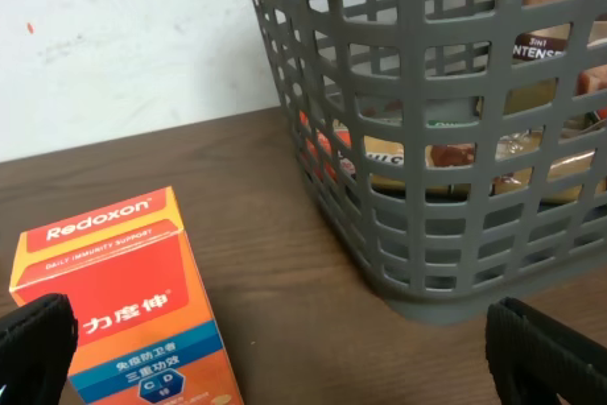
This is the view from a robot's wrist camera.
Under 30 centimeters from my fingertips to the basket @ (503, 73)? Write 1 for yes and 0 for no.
1

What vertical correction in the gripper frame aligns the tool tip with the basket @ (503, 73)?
up: 3.3 centimeters

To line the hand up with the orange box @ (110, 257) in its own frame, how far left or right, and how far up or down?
left: 6.7 centimeters, down: 3.3 centimeters

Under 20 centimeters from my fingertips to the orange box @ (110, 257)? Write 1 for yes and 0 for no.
1

